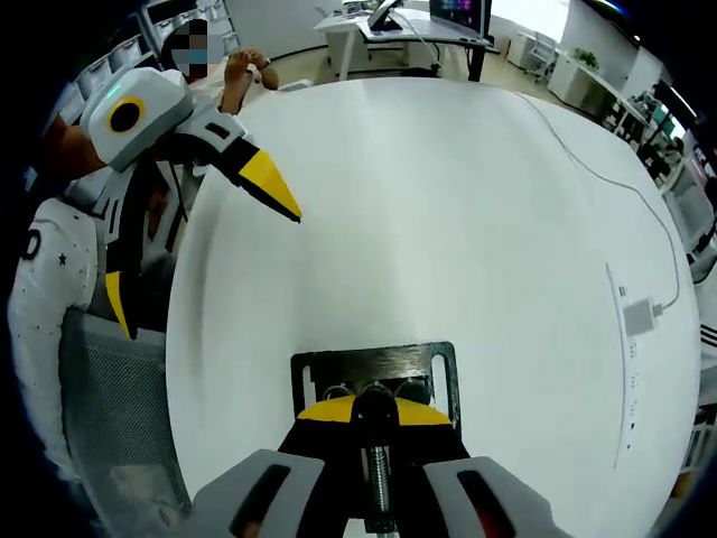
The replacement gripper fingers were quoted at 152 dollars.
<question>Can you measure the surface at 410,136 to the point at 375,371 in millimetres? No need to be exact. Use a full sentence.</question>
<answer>In the real scene, the surface at 410,136 and the point at 375,371 are separated by 290 mm, point to point.</answer>
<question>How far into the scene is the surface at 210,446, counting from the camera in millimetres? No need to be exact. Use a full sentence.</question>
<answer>The surface at 210,446 lies at roughly 165 mm from the camera.</answer>
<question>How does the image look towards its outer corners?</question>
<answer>The corners fall off into darkness, as with a fisheye lens.</answer>
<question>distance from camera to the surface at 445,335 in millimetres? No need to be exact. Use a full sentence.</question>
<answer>The depth of the surface at 445,335 is 191 mm.</answer>
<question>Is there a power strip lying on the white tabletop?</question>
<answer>Yes, on the right side.</answer>
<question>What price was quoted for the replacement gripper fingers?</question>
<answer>152 dollars</answer>
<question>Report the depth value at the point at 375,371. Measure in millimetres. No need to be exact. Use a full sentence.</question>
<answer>The scene depth at the point at 375,371 is 145 mm.</answer>
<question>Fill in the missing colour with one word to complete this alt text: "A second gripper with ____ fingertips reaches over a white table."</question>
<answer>Yellow</answer>
